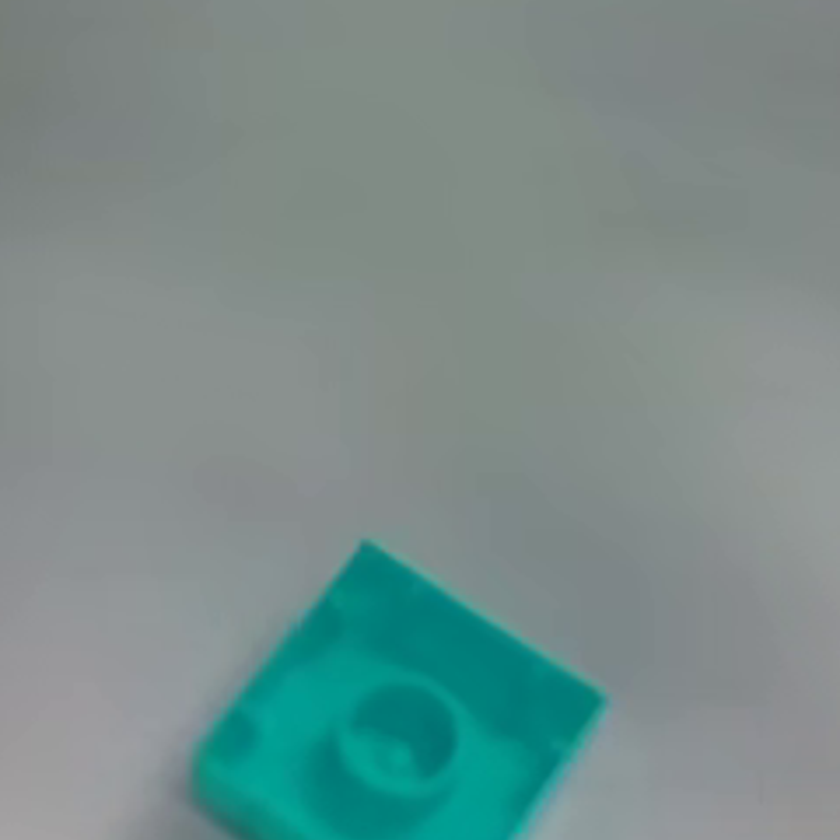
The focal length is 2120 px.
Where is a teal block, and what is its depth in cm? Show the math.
Location: (386, 757)
Edge pixels: (262, 665), (520, 834)
Span in pixels = √((520 - 262)² + (834 - 665)²) = 308 px
Actual span ≈ 3.1 cm
Depth = focal length × actual span / span in pixels = 2120 × 3.1 / 308 = 21.3 cm
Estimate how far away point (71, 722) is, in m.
0.229
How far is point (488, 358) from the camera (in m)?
0.260
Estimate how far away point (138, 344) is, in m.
0.259
